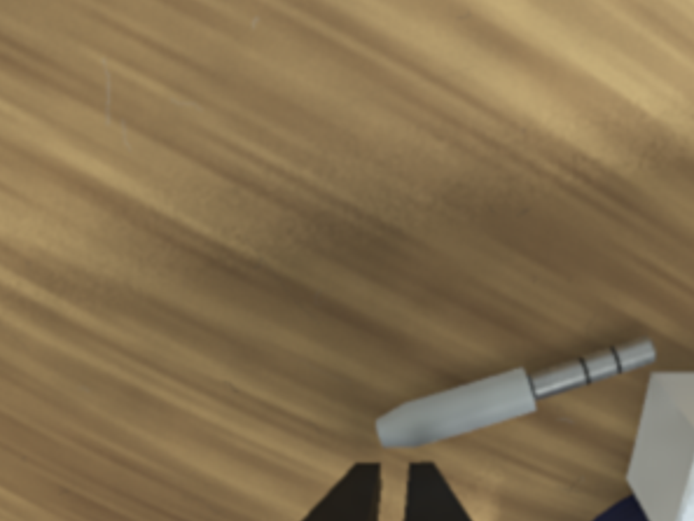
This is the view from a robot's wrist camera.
So how far away from us is the plug located at (503, 396) in this picture in m? Just the number.
Answer:
0.153
What is the Euclidean distance between pixel (297, 302) and the plug located at (503, 396) in m? Just the number.
Answer:
0.048
camera to pixel (531, 311) distance pls
Answer in m. Just the number.
Answer:
0.157
For this image, determine the depth of pixel (241, 454). Answer in m. Just the number.
Answer:
0.169
Pixel (629, 330) is how far from the camera in m? Just the number.
Answer:
0.158
Looking at this photo, what's the depth of pixel (297, 302) in m? Just the number.
Answer:
0.157
